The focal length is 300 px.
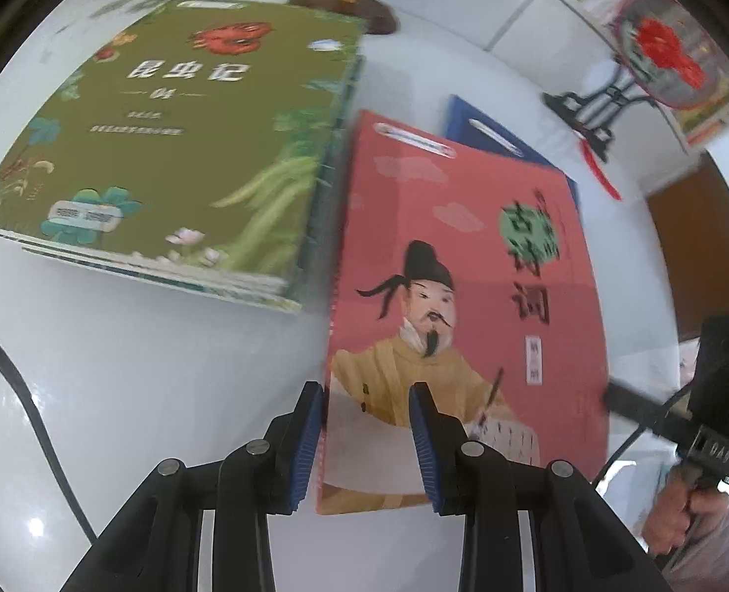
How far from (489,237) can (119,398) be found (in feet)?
0.689

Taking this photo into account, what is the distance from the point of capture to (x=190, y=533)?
48 millimetres

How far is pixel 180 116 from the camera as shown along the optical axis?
0.093 m

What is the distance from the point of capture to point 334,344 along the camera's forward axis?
0.127 m

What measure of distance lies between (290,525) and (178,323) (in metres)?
0.101

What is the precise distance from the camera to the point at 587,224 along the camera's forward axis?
0.840ft

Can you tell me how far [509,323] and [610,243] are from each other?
0.833 ft

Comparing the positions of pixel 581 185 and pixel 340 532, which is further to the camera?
pixel 581 185

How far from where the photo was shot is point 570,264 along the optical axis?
18.5cm

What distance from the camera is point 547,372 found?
0.153 m

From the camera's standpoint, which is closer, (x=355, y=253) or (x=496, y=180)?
(x=355, y=253)

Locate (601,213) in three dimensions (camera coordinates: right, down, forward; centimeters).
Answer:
(29.5, -10.8, 28.5)

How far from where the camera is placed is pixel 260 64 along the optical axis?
0.112 meters

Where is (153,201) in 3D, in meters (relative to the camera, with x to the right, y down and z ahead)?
(-0.071, -0.033, 0.081)

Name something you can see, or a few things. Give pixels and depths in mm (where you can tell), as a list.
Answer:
- red poetry book [467,299]: 151 mm
- white table [147,378]: 101 mm
- black stand [597,107]
- black cable [28,408]

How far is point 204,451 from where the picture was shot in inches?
3.96

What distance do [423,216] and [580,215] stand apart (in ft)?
0.734

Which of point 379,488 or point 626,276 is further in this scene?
point 626,276
